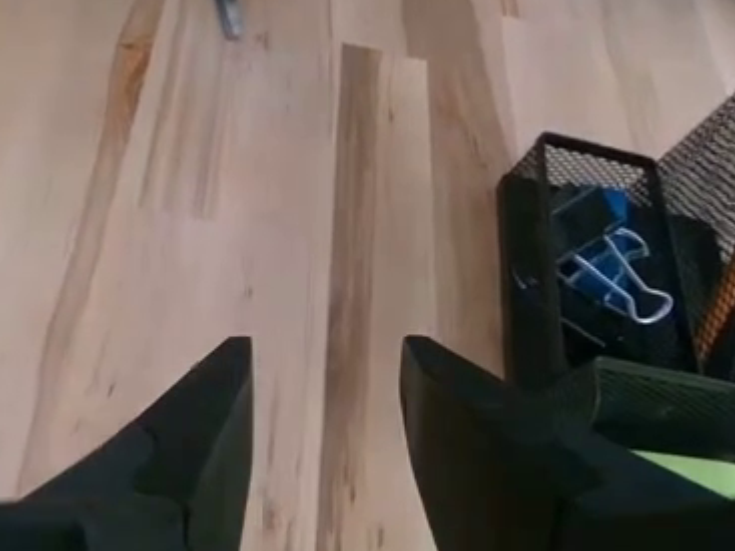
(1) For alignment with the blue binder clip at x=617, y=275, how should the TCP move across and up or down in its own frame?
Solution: 118 mm to the right and 38 mm down
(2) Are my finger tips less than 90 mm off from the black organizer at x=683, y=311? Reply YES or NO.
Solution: NO
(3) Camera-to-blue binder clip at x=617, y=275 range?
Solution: 242 mm
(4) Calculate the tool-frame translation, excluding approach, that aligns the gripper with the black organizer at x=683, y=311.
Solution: 137 mm to the right and 47 mm down
